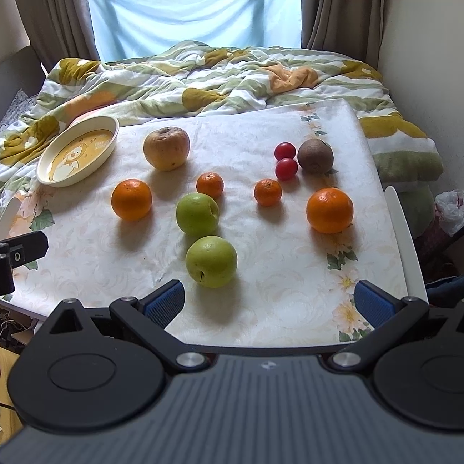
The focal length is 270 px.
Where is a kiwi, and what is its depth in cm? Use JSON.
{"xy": [314, 154], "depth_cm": 34.9}
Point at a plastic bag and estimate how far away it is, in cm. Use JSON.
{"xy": [455, 207], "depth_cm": 65.0}
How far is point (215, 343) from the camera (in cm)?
23.7
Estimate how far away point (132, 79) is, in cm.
85.4
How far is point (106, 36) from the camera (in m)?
1.135
